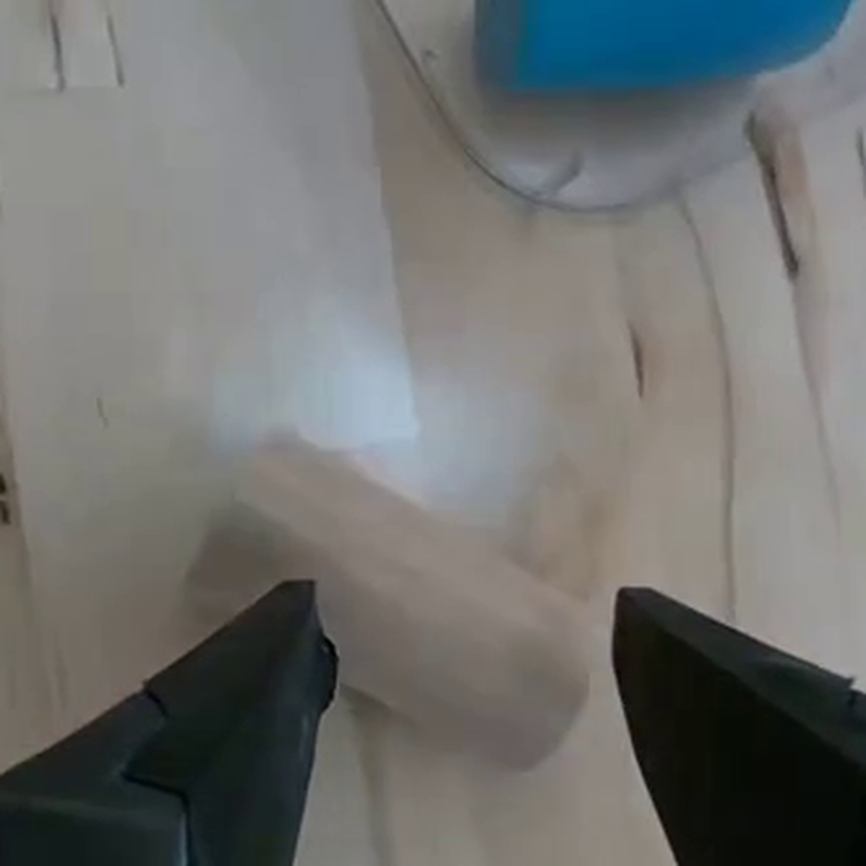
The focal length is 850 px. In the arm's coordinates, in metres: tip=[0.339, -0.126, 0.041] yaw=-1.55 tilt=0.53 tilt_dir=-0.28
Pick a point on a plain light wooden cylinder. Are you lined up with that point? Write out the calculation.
Plain light wooden cylinder: pixel (460, 637)
Spot straight below the gripper: (424, 610)
Gap right in the image ≈ 0.006 m
Gap up in the image ≈ -0.004 m
Image right, in the arm's axes = (cos(yaw), sin(yaw)) = (cos(-1.55), sin(-1.55)) = (0.021, -1.000)
Image up, in the arm's axes = (-sin(yaw), cos(yaw)) = (1.000, 0.021)
Move = gap right × image right + gap up × image up = 0.006 × (0.021, -1.000) + (-0.004) × (1.000, 0.021) = (-0.004, -0.006) m
Goal = tip + move = (0.339, -0.126) + (-0.004, -0.006) = (0.335, -0.132) m
Length of the move = √((-0.004)² + (-0.006)²) = 0.007 m
Lined up (within 0.02 m)? 0.007 < 0.02, so yes
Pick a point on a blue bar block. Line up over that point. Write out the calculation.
Blue bar block: pixel (569, 48)
Spot straight below the gripper: (424, 610)
Gap right in the image ≈ 0.020 m
Gap up in the image ≈ 0.092 m
Image right, in the arm's axes = (cos(yaw), sin(yaw)) = (cos(-1.55), sin(-1.55)) = (0.021, -1.000)
Image up, in the arm's axes = (-sin(yaw), cos(yaw)) = (1.000, 0.021)
Move = gap right × image right + gap up × image up = 0.020 × (0.021, -1.000) + 0.092 × (1.000, 0.021) = (0.092, -0.018) m
Goal = tip + move = (0.339, -0.126) + (0.092, -0.018) = (0.431, -0.144) m
Length of the move = √(0.092² + (-0.018)²) = 0.094 m
Lined up to begin with (within 0.02 m)? 0.094 ≥ 0.02, so no
